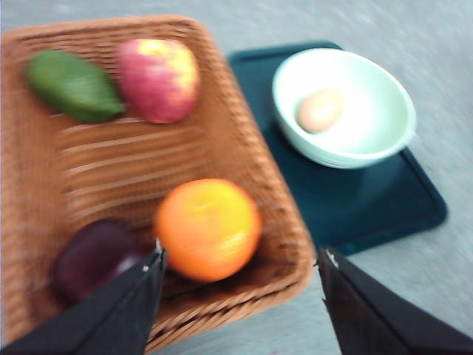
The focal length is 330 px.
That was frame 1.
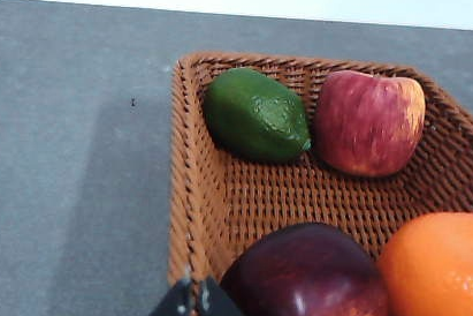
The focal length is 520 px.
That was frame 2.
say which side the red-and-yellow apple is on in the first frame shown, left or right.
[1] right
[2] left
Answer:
[2] left
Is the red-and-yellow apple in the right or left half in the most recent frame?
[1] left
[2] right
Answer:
[2] right
